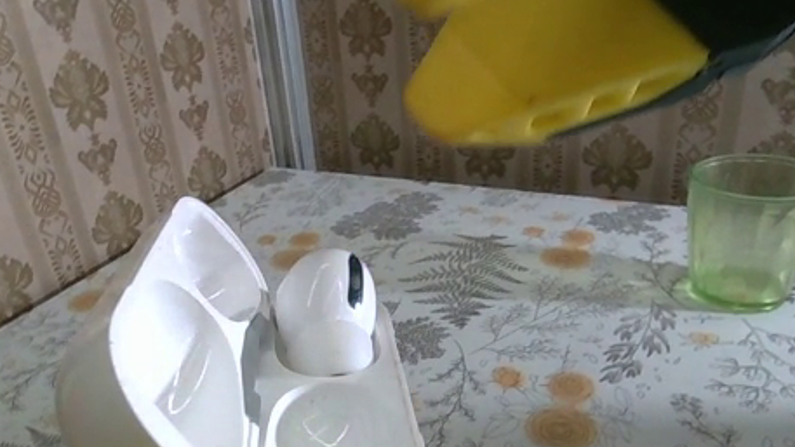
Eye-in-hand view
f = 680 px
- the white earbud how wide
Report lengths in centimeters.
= 1.5
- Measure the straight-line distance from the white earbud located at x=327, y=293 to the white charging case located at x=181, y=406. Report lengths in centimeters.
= 3.4
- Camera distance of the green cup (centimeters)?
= 42.1
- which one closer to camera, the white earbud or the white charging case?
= white charging case
